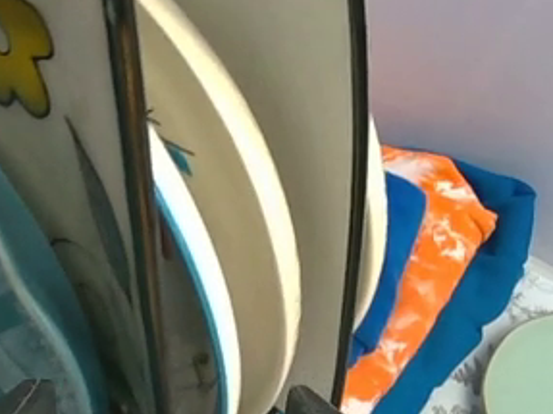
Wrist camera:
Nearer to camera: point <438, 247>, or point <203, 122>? Should be point <203, 122>.
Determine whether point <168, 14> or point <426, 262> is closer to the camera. Point <168, 14>, by the look of it.
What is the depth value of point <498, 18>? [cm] It's 60.5cm away.
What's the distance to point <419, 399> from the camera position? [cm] Approximately 58.3cm.
